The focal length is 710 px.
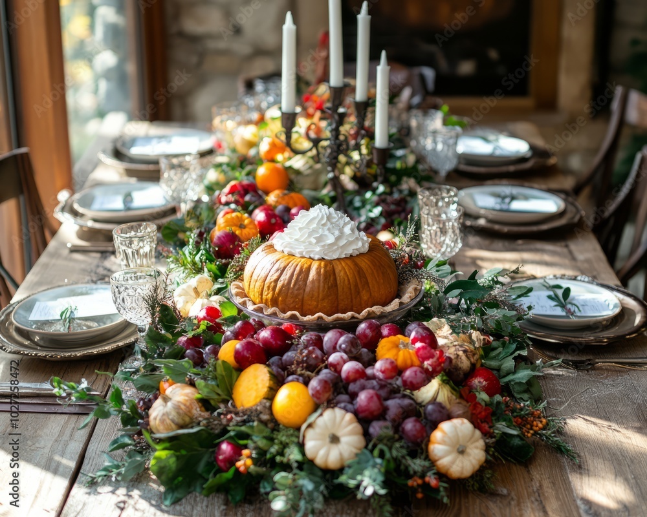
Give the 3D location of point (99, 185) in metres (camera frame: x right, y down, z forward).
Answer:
(-0.68, -0.22, 2.18)

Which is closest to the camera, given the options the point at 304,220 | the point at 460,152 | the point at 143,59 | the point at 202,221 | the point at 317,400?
the point at 317,400

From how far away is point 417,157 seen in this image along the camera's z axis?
7.80 ft

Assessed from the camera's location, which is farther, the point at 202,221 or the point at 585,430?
the point at 202,221

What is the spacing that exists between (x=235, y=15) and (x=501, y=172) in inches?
89.9

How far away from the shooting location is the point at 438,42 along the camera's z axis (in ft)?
14.2

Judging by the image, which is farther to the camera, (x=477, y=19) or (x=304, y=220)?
(x=477, y=19)

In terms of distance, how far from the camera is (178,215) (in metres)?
1.96

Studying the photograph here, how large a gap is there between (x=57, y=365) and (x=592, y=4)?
381 cm

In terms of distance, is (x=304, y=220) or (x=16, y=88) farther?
(x=16, y=88)

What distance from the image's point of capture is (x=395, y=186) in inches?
77.6

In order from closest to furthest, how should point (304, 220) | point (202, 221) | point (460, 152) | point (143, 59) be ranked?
point (304, 220) < point (202, 221) < point (460, 152) < point (143, 59)

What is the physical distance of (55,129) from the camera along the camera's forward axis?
2.84 meters

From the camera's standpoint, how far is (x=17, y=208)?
8.83ft

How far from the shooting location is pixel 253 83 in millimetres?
3295

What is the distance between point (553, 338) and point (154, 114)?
3.30 metres

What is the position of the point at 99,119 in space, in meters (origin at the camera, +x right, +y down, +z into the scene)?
(-1.12, -0.69, 3.56)

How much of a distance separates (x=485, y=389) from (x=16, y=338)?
853mm

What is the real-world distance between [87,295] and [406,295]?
692 millimetres

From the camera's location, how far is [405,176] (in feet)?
6.50

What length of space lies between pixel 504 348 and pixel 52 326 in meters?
0.83

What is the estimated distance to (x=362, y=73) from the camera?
1.62 meters

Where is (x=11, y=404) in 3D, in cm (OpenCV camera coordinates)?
(-50, 24, 115)
